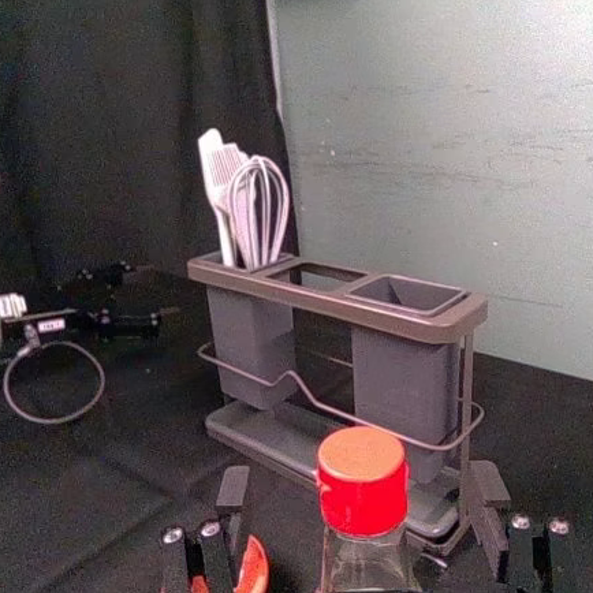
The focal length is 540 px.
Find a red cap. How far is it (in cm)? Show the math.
Pixel: (361, 459)
Edges: (362, 426), (362, 536)
Apparent span = 536 - 426 = 110 px
Actual span ≈ 3.4 cm
Depth = focal length × actual span / apparent span = 540 × 3.4 / 110 = 16.7 cm
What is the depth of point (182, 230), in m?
1.024
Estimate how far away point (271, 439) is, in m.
0.454
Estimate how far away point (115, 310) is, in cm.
49.2
